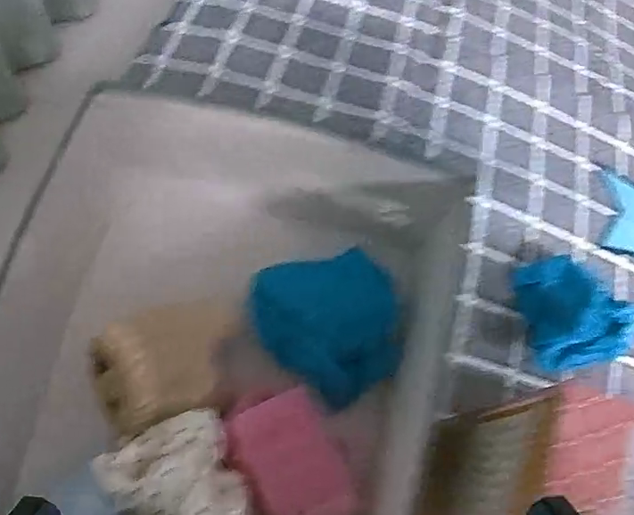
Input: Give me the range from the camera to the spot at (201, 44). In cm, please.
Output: 40.0 centimetres
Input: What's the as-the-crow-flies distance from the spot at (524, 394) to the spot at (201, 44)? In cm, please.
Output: 34.7 centimetres
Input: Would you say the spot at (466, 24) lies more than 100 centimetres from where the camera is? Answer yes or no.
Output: no
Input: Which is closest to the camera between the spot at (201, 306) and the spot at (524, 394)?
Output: the spot at (201, 306)
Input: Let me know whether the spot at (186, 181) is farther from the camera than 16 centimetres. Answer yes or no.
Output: yes
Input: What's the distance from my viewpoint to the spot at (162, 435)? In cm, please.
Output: 25.6 centimetres
